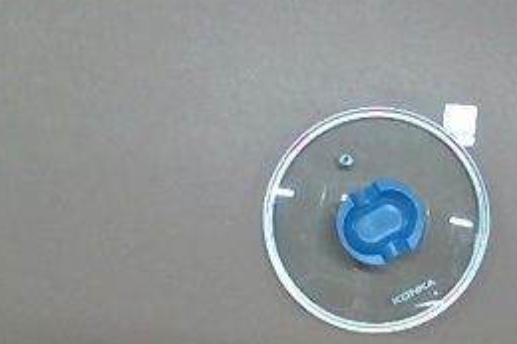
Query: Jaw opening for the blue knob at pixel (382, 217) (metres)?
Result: Approx. 0.062 metres.
